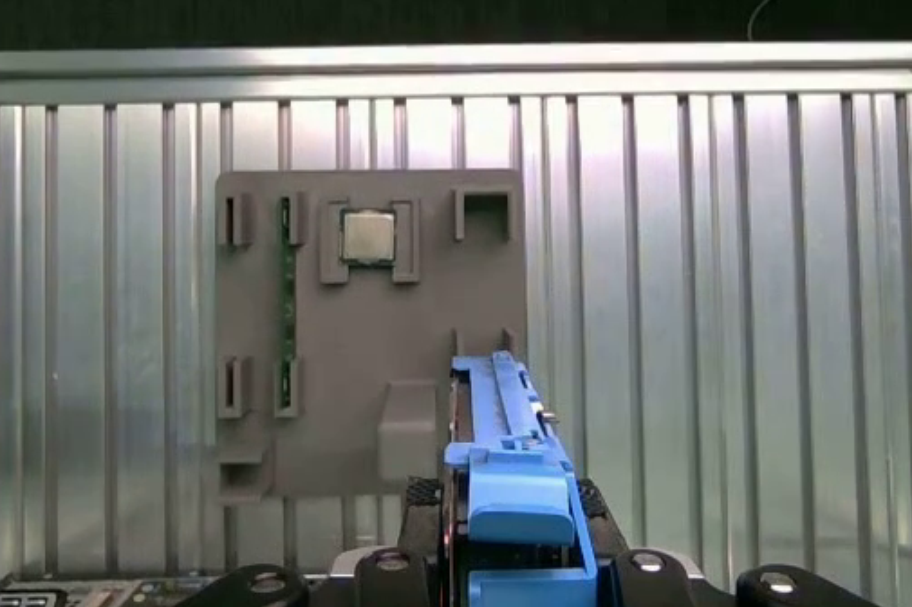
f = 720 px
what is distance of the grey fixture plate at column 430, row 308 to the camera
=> Maybe 0.480m.
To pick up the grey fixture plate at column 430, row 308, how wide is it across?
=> Approximately 0.190m.
